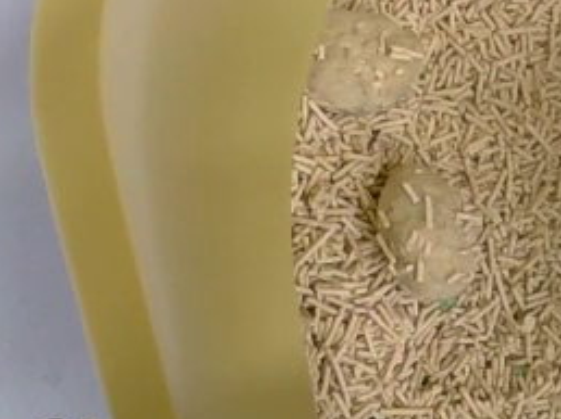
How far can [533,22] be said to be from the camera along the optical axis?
22.2cm

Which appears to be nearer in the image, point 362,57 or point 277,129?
point 277,129

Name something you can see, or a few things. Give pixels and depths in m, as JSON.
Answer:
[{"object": "wall", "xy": [179, 131], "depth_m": 0.120}]

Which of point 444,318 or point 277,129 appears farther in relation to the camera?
point 444,318

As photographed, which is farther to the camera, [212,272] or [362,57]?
[362,57]

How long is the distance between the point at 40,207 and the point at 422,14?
0.355 feet

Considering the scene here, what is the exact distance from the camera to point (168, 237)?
0.120 m

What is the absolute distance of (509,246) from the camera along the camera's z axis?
21.6cm

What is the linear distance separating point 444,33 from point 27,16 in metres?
0.105

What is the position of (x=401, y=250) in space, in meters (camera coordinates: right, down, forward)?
(0.028, 0.010, 0.204)

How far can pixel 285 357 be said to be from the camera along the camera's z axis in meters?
0.119

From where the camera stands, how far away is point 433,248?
206mm

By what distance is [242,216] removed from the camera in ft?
0.389

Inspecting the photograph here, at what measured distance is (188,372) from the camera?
0.388 feet

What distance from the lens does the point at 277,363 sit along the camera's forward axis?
0.391 feet

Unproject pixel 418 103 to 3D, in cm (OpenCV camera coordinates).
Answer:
(3.3, -2.5, 21.5)

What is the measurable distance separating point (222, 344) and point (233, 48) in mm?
40
